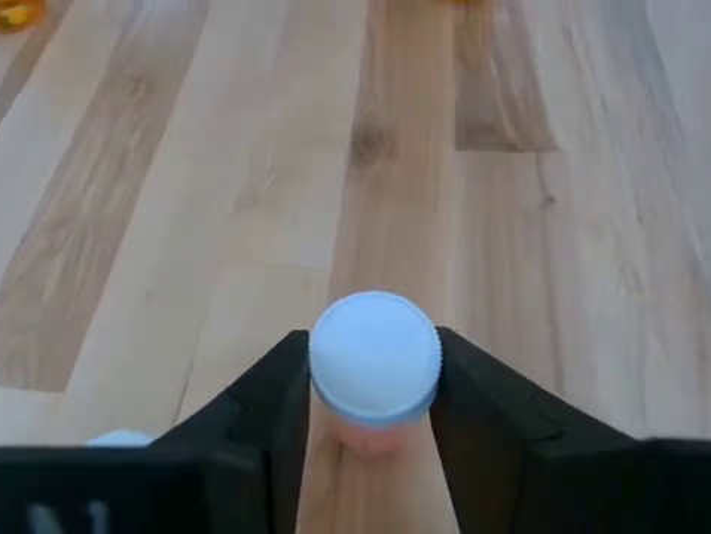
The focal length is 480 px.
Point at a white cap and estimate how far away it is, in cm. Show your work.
Position in the image: (375, 356)
Edges: (374, 292), (374, 426)
Size in pixels = 426 − 292 = 134 px
Actual size ≈ 2.6 cm
Depth = focal length × actual size / size in pixels = 480 × 2.6 / 134 = 9.3 cm
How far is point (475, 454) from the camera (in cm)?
7.5
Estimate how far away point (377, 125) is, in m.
0.21
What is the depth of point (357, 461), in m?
0.14
